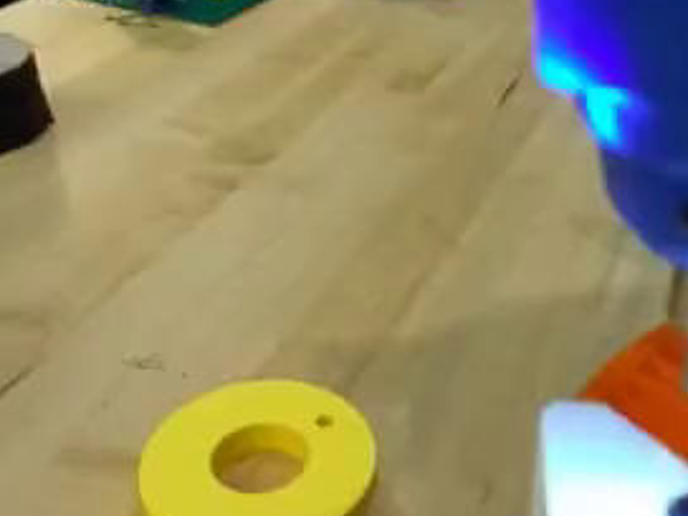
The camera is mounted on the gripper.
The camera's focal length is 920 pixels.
The surface at 231,122 is at a depth of 64.2 cm.
Comparing the surface at 175,54 with the surface at 448,514, the nearer to the camera is the surface at 448,514.
The surface at 150,92 lies at roughly 68.1 cm from the camera.
From the viewpoint, the surface at 24,102 is farther than the surface at 405,256 by approximately 10.6 cm.
The range from the camera to the surface at 400,18 is 80.5 cm.
